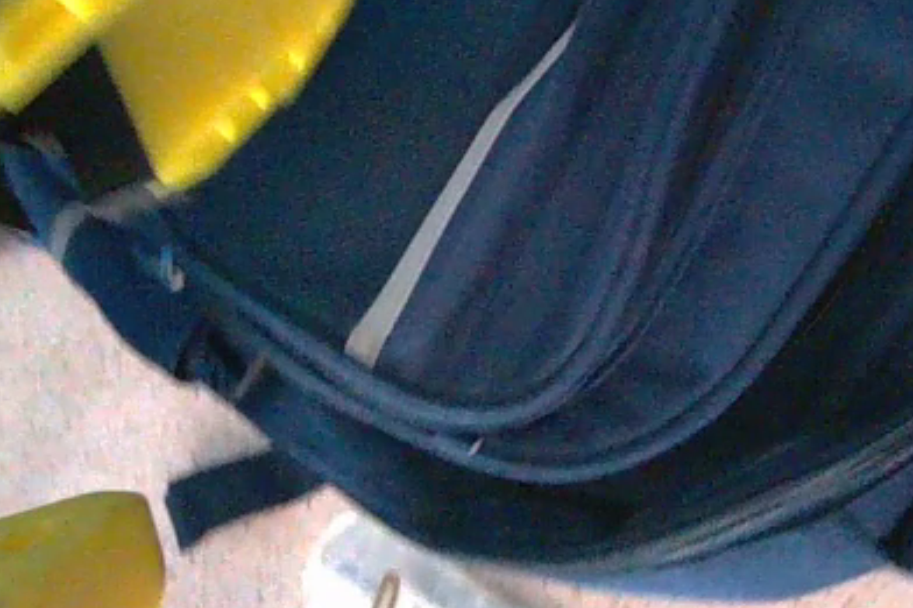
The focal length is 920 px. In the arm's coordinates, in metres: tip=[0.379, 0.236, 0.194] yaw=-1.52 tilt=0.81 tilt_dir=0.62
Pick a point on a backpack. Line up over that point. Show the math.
Backpack: pixel (774, 173)
Going straight down, the gripper lands at: (819, 461)
Gap right in the picture ≈ -0.004 m
Gap up in the picture ≈ 0.058 m
Picture right, in the arm's axes = (cos(yaw), sin(yaw)) = (cos(-1.52), sin(-1.52)) = (0.051, -0.999)
Picture up, in the arm's axes = (-sin(yaw), cos(yaw)) = (0.999, 0.051)
Move = gap right * picture right + gap up * picture up = -0.004 * (0.051, -0.999) + 0.058 * (0.999, 0.051) = (0.058, 0.007) m
Goal = tip + move = (0.379, 0.236) + (0.058, 0.007) = (0.437, 0.243) m
Distance to move = sqrt(0.058^2 + 0.007^2) = 0.058 m
Lined up before moving (within 0.02 m)? 0.058 >= 0.02, so no
